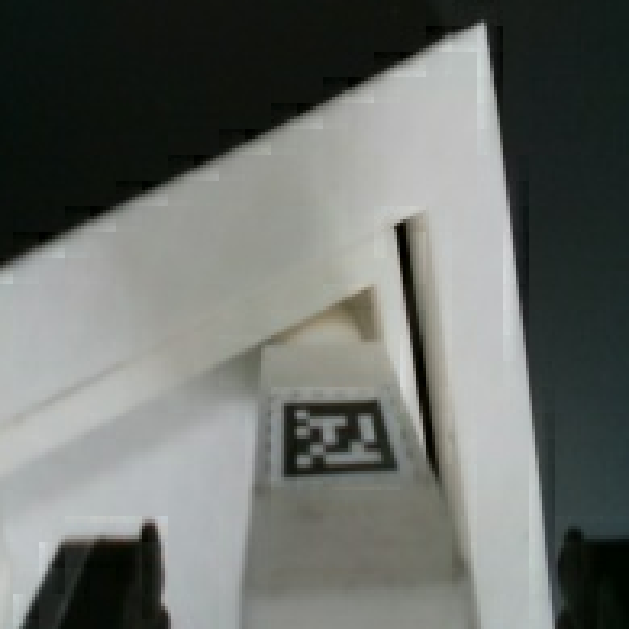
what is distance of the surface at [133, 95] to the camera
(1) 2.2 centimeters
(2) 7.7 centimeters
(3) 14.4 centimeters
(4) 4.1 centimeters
3
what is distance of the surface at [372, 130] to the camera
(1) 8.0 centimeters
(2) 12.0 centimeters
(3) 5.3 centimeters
2
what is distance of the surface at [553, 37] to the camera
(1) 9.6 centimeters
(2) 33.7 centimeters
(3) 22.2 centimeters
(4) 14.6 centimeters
4
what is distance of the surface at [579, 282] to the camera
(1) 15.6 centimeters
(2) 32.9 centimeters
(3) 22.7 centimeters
1
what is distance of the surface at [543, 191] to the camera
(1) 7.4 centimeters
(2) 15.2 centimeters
2
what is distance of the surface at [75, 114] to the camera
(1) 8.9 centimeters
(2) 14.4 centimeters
2
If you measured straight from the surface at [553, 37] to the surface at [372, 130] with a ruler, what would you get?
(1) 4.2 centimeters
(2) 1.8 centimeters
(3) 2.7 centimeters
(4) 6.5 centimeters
4
